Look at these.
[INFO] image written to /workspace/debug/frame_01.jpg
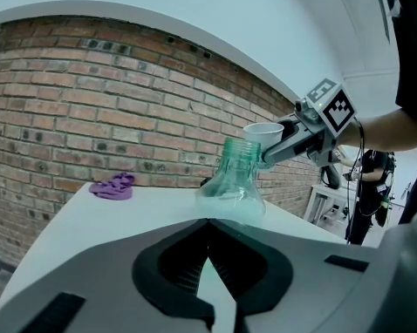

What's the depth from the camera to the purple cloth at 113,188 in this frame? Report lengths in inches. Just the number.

15.4

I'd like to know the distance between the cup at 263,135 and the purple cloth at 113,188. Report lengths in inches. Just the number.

18.7

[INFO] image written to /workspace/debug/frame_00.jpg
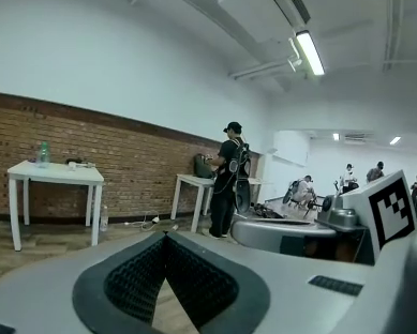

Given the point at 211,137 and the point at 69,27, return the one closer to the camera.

point at 69,27

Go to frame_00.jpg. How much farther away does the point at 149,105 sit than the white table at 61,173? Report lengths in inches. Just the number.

34.8

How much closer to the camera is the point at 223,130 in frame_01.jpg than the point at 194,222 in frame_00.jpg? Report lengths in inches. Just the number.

62.2

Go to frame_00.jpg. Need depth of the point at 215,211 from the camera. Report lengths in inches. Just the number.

87.9

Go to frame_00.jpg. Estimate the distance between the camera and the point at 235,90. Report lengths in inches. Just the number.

124.9

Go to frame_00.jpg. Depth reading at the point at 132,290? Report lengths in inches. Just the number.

2.5

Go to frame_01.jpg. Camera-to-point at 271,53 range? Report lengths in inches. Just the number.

21.0

